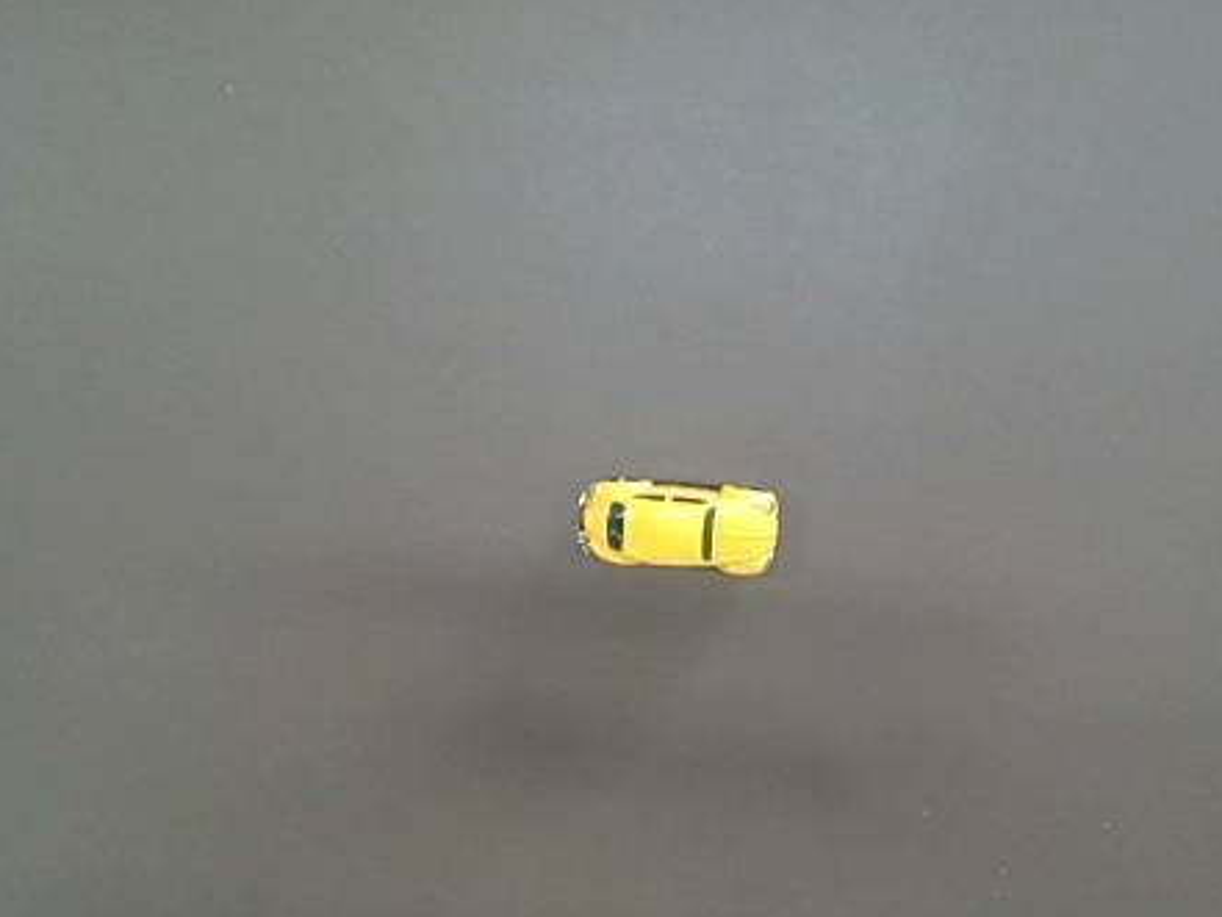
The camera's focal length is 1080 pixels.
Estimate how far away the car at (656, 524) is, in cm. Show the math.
Actual span ≈ 10.8 cm
Opposite edges: (580, 520), (779, 533)
Apparent span = √((779 - 580)² + (533 - 520)²) = 199 px
Depth = focal length × actual span / apparent span = 1080 × 10.8 / 199 = 58.6 cm
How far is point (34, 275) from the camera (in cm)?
59.1
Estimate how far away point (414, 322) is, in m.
0.587
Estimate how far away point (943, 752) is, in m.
0.625
